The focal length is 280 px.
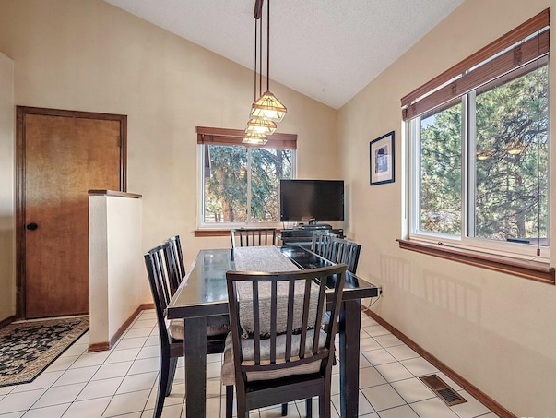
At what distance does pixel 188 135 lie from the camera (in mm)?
3422

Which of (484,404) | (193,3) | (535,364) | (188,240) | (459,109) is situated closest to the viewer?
(535,364)

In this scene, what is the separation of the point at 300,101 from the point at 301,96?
64mm

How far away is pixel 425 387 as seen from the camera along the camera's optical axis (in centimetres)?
183

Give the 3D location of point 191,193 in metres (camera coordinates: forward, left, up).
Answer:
(3.43, 1.06, 0.19)

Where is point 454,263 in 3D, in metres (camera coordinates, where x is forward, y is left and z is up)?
(1.91, -1.24, -0.38)

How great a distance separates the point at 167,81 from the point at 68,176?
155cm

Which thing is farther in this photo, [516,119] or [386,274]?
[386,274]

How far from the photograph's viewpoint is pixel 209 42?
331 centimetres

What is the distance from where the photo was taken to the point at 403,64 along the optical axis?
96.4 inches

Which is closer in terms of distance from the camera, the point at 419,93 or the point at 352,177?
the point at 419,93

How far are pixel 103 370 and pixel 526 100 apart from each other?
10.9 feet

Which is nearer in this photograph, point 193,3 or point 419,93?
point 419,93

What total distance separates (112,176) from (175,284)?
1.95 meters

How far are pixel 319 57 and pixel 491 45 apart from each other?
1614 millimetres

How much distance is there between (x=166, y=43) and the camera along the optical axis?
3350mm

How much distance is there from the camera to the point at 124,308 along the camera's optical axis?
2.77 metres

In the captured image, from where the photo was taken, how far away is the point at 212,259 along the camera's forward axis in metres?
2.22

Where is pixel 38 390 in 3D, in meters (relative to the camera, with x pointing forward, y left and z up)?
(1.87, 1.58, -1.20)

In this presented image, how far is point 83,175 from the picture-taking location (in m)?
3.13

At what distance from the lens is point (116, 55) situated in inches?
126

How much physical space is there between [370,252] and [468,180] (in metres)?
1.37

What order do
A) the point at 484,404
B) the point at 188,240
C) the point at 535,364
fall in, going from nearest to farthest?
the point at 535,364 → the point at 484,404 → the point at 188,240
